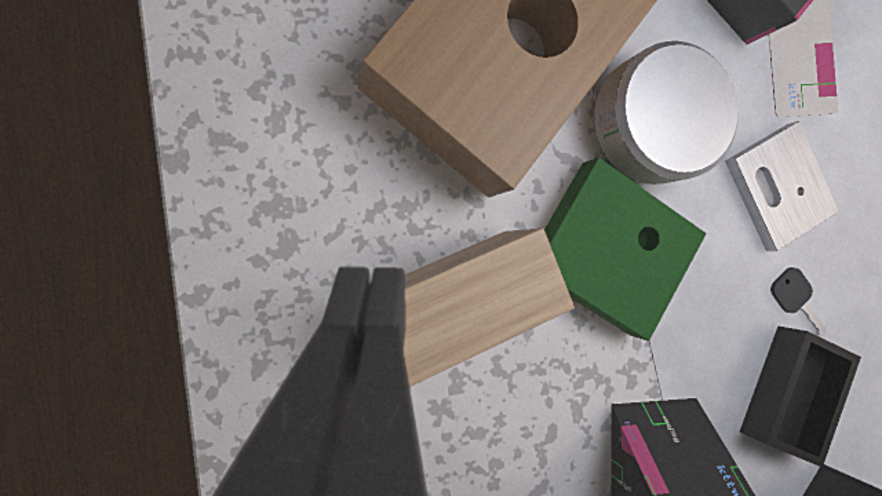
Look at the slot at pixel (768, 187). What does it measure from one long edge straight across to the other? 0.013 metres
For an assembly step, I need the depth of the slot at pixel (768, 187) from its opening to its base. 0.006 metres
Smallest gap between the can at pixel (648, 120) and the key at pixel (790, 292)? 0.105 metres
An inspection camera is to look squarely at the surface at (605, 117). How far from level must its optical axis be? 0°
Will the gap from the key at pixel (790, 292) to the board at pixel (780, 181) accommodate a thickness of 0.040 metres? no
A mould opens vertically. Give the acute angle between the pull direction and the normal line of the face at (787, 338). 90°
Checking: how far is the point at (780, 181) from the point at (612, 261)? 0.146 metres
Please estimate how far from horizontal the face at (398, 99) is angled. 89°
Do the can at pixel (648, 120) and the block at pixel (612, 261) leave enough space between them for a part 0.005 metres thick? yes
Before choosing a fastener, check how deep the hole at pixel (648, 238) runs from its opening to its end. 0.013 metres
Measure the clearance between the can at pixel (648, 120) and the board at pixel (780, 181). 0.021 metres
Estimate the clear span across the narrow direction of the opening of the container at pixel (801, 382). 0.037 metres
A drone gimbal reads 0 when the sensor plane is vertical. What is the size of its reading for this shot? 78°
